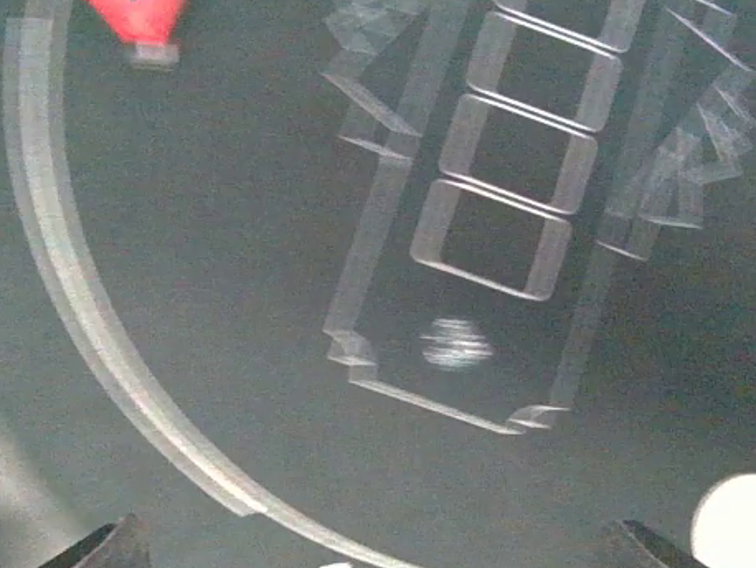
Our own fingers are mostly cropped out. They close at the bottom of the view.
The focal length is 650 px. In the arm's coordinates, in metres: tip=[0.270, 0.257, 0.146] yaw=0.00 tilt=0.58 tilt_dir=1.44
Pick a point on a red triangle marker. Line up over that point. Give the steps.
Red triangle marker: pixel (146, 18)
Where the gripper would land: (336, 469)
Error right in the picture: about -0.071 m
Error up in the picture: about 0.162 m
Picture right, in the arm's axes = (cos(yaw), sin(yaw)) = (cos(0.00), sin(0.00)) = (1.000, 0.000)
Picture up, in the arm's axes = (-sin(yaw), cos(yaw)) = (0.000, 1.000)
Move = error right * picture right + error up * picture up = -0.071 * (1.000, 0.000) + 0.162 * (0.000, 1.000) = (-0.071, 0.162) m
Goal = tip + move = (0.270, 0.257) + (-0.071, 0.162) = (0.199, 0.419) m
Length of the move = sqrt((-0.071)^2 + 0.162^2) = 0.177 m
Lined up already (within 0.02 m)? 0.177 >= 0.02, so no
